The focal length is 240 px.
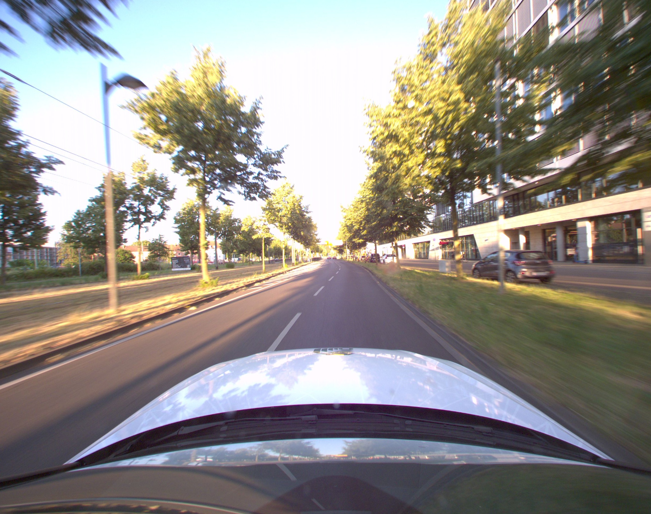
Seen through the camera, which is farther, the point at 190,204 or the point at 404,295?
the point at 190,204

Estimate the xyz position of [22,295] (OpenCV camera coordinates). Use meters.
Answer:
(-15.88, 2.05, 12.58)

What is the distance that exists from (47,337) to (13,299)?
1091cm

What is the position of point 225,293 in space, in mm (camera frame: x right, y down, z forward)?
(-4292, 1549, 10024)

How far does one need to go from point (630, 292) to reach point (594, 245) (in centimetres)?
1489

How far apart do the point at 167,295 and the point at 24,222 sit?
26.8 meters

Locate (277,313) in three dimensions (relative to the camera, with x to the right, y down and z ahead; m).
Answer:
(-1.41, 1.53, 6.52)

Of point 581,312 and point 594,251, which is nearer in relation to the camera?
point 581,312

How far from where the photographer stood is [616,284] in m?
9.05

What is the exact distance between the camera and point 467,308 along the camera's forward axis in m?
5.36

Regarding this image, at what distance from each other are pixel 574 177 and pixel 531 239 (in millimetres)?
25397

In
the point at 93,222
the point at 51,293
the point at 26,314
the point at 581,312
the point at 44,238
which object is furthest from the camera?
the point at 93,222

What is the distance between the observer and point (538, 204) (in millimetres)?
22381

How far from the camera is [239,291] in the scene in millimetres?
10623

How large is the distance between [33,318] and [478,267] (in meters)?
16.8

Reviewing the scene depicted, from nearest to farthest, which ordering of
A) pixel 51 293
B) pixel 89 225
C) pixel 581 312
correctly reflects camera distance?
pixel 581 312
pixel 51 293
pixel 89 225

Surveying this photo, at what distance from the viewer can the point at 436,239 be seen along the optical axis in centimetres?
4337

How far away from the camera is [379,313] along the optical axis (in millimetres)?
6258

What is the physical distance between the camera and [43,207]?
23535mm

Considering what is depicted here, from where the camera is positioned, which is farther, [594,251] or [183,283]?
[594,251]

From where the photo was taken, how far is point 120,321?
535 cm

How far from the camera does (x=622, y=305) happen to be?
16.9 feet

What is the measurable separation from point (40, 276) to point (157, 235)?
14.5 m
